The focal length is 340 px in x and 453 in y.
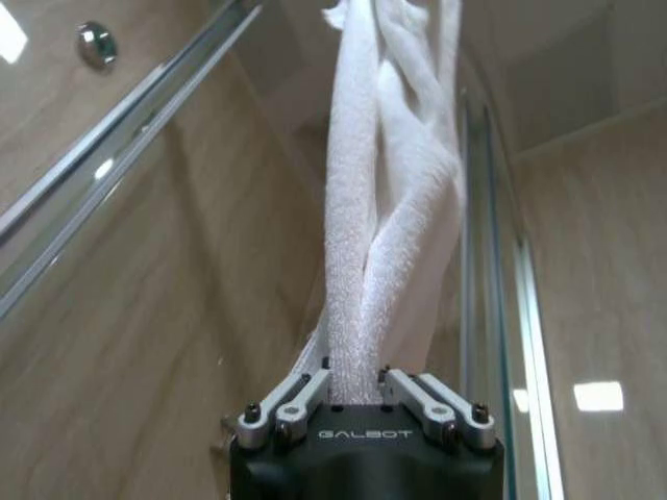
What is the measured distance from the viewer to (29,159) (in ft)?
2.508

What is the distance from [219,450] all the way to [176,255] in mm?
464

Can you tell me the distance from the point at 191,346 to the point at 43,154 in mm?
509

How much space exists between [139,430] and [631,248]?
128.1cm

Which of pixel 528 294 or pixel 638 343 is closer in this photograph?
pixel 638 343

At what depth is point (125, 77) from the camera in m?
0.981

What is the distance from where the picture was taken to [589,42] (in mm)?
998

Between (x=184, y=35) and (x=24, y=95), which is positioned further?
(x=184, y=35)

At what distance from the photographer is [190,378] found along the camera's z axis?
998 millimetres

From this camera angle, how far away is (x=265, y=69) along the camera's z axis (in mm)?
1327

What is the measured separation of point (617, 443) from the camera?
0.634 m

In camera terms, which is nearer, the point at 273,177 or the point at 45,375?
the point at 45,375

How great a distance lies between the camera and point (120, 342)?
86.4cm

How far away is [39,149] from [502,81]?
130.9 cm

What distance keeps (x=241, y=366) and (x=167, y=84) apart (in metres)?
0.750

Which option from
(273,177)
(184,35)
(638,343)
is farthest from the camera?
(273,177)

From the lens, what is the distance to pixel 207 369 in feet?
3.445

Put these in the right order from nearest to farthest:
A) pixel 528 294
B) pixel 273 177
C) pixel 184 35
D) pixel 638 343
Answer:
pixel 638 343
pixel 528 294
pixel 184 35
pixel 273 177

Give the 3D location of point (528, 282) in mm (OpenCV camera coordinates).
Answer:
(505, 53, 889)

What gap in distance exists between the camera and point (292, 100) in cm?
137.4

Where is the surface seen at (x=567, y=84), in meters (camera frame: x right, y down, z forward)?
(0.734, -0.408, 1.074)

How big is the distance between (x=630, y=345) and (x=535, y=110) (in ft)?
2.184

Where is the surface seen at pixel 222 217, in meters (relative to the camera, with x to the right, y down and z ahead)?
(-0.402, -0.103, 1.197)
